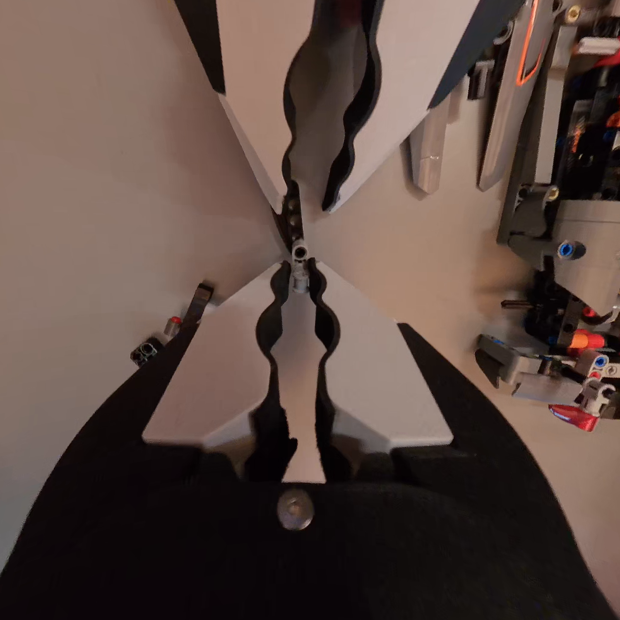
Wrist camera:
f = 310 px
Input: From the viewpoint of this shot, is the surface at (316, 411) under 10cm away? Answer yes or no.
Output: no
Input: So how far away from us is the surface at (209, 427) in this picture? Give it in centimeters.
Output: 6.6
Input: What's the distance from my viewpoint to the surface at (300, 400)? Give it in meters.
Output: 0.199
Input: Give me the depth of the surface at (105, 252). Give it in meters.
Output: 0.163
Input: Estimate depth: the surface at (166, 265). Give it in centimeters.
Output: 16.7
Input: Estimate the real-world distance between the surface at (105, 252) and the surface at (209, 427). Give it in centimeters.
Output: 14.3
